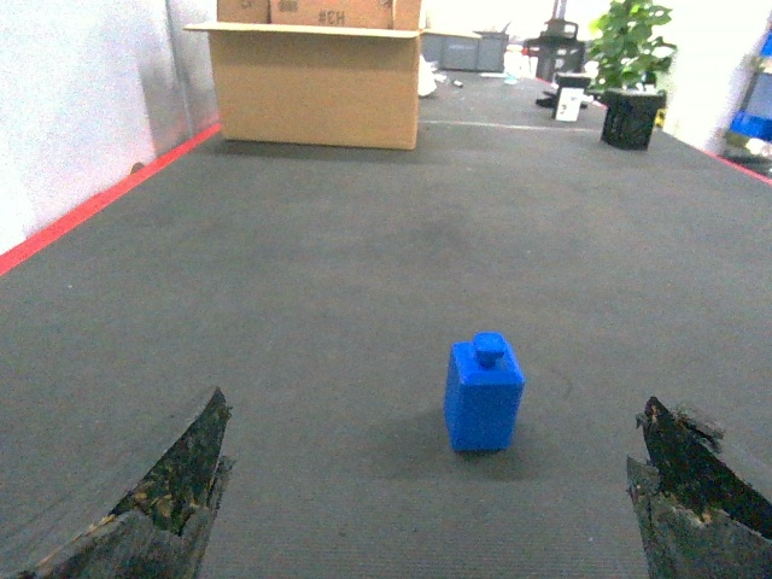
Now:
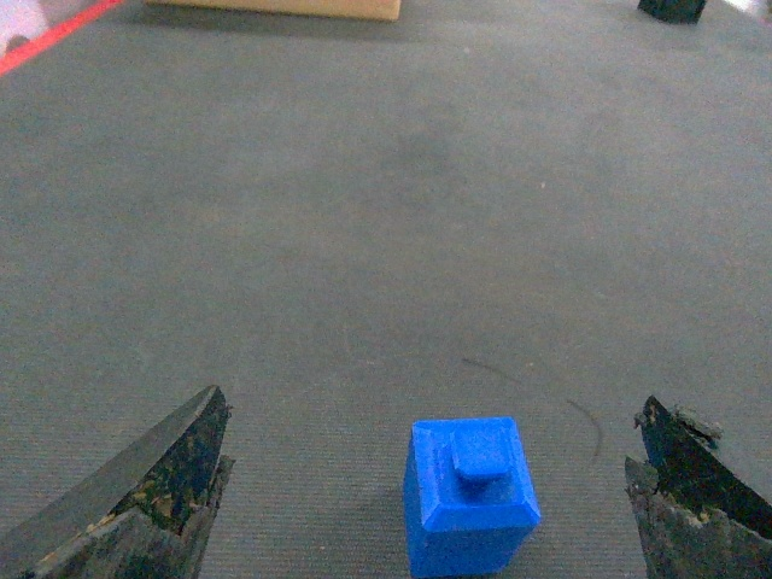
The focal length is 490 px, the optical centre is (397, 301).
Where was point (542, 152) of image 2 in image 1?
[528, 232]
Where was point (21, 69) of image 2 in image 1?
[145, 184]
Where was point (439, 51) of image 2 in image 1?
[448, 169]
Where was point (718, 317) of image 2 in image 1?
[653, 326]
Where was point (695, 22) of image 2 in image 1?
[645, 149]
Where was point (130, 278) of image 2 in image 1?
[249, 302]
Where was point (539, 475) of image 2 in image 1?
[530, 403]
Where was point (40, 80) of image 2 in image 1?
[160, 190]
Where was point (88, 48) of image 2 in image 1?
[189, 170]
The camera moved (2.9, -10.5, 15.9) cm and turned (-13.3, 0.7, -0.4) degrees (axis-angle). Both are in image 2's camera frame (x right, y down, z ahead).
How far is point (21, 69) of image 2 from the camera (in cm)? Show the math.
In image 1: (145, 184)
Lens distortion: small
Corrected for the turn = (145, 184) rotated by (13.3, -0.7, 0.4) degrees = (116, 51)
Disparity in x = 116 - 21 = 95 px
Pixels from centre = 116 - 397 = -281 px
Depth = (focal length * move right - pixels from centre * move ahead) / disparity = (490 * 2.9 - (-281) * 15.9) / 95 = (1421 - (-4467.9)) / 95 = 5888.9 / 95 = 62.0 cm
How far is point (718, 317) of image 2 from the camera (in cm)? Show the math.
In image 1: (653, 326)
Lens distortion: small
Corrected for the turn = (653, 326) rotated by (13.3, -0.7, 0.4) degrees = (649, 213)
Disparity in y = 213 - 317 = -104 px
Pixels from centre = 213 - 301 = -88 px
Depth = (focal length * move down - pixels from centre * move ahead) / disparity = (490 * (-10.5) - (-88) * 15.9) / (-104) = (-5145 - (-1399.2)) / (-104) = -3745.8 / (-104) = 36.0 cm
